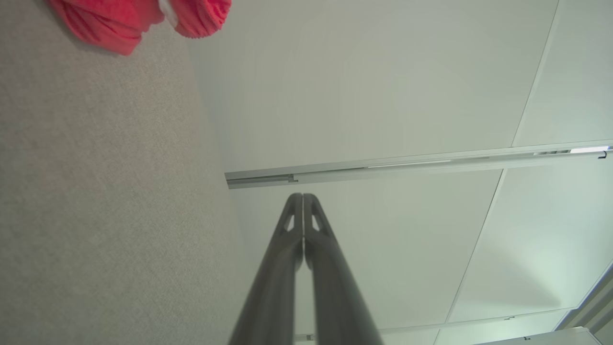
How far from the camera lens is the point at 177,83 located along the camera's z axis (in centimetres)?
30.2

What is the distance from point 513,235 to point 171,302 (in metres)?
1.288

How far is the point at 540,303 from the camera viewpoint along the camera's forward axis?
127.8cm

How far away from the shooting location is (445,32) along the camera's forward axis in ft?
1.964

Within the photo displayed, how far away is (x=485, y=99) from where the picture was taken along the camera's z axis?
0.696 metres

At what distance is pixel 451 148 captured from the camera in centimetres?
77.5

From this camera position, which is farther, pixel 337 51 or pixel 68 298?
pixel 337 51

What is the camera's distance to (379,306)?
1175 mm

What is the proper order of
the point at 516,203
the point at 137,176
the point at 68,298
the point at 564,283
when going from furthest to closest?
the point at 564,283 > the point at 516,203 > the point at 137,176 > the point at 68,298

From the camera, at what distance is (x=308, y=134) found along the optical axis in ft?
2.398

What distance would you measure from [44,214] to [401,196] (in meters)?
0.893

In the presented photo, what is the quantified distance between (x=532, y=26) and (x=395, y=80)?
0.389 meters

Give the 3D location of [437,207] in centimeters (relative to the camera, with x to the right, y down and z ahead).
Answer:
(50.1, 9.4, 89.4)

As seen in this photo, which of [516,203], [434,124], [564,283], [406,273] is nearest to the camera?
[434,124]

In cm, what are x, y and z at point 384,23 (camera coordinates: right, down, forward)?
(19.9, -41.0, 58.8)

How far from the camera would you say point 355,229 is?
3.056 ft

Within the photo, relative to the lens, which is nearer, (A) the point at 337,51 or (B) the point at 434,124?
(A) the point at 337,51

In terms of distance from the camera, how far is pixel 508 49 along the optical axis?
2.046ft

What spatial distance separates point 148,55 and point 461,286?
1.448 meters

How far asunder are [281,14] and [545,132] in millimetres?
908

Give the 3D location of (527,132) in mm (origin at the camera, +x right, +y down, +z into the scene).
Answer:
(728, -169, 741)

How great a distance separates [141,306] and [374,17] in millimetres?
722

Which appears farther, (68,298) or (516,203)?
(516,203)
